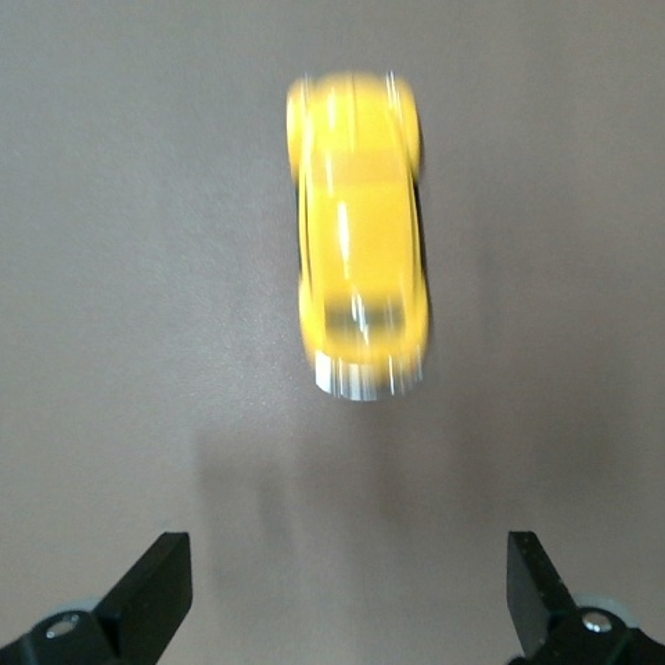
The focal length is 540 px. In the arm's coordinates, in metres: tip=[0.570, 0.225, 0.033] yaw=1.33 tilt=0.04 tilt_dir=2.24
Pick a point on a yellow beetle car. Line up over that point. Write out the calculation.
Yellow beetle car: pixel (353, 123)
Spot straight below the gripper: (354, 494)
Error right in the image ≈ 0.003 m
Error up in the image ≈ 0.131 m
Image right, in the arm's axes = (cos(yaw), sin(yaw)) = (cos(1.33), sin(1.33)) = (0.238, 0.971)
Image up, in the arm's axes = (-sin(yaw), cos(yaw)) = (-0.971, 0.238)
Move = error right × image right + error up × image up = 0.003 × (0.238, 0.971) + 0.131 × (-0.971, 0.238) = (-0.126, 0.034) m
Target = tip + move = (0.570, 0.225) + (-0.126, 0.034) = (0.444, 0.259) m
Distance to move = √((-0.126)² + 0.034²) = 0.131 m
Lined up already (within 0.02 m)? 0.131 ≥ 0.02, so no
